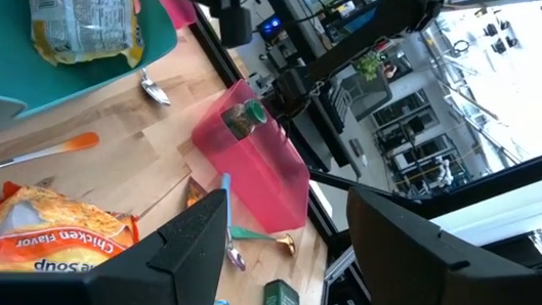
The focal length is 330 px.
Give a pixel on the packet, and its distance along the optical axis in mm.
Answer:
(82,7), 327 mm

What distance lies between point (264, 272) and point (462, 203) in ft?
1.471

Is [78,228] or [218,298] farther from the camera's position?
[218,298]

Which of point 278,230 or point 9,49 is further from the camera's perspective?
point 278,230

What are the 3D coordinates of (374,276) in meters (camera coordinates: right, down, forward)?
(0.027, 0.033, 0.089)

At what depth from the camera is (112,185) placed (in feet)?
1.169

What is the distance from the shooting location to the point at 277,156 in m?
0.732

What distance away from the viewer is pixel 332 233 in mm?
824

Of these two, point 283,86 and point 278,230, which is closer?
point 278,230

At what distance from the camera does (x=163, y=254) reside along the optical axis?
64 millimetres

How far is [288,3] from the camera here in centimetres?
111.0

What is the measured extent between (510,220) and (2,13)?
181.75 inches

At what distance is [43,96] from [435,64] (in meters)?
4.817

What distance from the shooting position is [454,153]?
14.721 feet

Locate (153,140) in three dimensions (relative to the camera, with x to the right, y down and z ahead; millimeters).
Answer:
(-161, -16, 446)

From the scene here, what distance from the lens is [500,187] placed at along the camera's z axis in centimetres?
67.7

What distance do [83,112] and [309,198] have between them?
57.6cm

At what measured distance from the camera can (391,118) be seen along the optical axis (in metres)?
4.671
